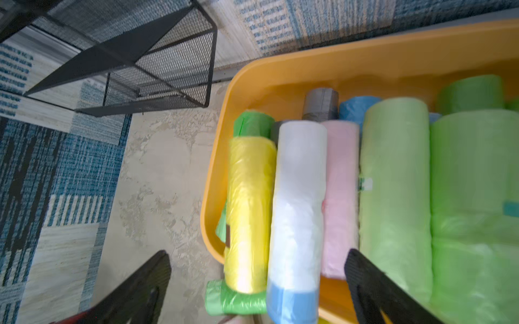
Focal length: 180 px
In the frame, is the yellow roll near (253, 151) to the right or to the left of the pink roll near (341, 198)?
left
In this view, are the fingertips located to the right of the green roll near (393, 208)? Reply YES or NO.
NO
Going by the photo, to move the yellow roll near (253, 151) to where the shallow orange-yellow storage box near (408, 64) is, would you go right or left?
right
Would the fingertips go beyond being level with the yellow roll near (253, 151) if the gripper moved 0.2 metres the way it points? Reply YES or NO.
YES
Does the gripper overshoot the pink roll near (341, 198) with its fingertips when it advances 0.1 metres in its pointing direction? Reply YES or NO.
YES
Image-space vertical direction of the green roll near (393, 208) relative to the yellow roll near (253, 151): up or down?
down
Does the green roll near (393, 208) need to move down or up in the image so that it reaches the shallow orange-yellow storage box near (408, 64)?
up
